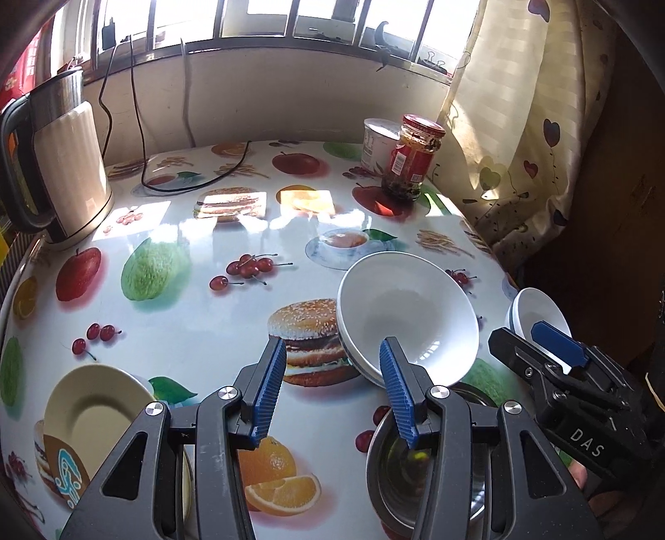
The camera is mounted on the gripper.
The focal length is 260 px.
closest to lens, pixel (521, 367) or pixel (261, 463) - pixel (521, 367)
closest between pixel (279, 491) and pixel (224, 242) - pixel (279, 491)
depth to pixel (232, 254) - 10 inches
